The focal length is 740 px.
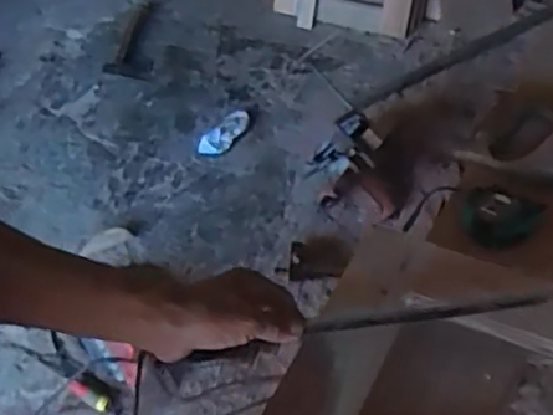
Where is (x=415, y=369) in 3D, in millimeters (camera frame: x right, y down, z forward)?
(127, 149, 670)

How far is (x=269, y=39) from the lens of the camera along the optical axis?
2.072 meters

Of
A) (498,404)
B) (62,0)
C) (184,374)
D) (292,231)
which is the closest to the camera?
(498,404)

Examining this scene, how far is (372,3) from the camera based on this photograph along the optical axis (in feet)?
6.594

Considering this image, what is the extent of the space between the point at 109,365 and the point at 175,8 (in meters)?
1.188

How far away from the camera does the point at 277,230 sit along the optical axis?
164.7 cm

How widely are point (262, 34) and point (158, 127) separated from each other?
45.1 cm

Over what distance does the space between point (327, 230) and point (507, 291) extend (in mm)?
981

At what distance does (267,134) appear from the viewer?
1.812m

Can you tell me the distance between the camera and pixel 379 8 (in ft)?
6.544

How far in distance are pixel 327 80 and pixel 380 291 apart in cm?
127.3

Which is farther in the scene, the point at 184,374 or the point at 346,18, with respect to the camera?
the point at 346,18

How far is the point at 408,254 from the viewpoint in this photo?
2.248 ft

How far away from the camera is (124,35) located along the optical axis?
2.117m

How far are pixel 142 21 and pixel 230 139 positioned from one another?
0.629 meters

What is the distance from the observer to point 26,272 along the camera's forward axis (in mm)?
517

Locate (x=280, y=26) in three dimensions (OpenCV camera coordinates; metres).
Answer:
(0.011, -0.510, 2.080)

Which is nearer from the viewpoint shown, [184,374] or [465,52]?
[184,374]

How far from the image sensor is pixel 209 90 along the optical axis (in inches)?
76.96

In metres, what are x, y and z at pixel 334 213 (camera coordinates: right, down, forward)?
(0.125, 0.012, 1.578)

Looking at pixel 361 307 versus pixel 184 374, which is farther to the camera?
pixel 184 374

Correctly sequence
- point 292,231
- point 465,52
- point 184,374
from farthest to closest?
point 465,52 > point 292,231 > point 184,374

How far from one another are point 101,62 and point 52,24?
9.50 inches
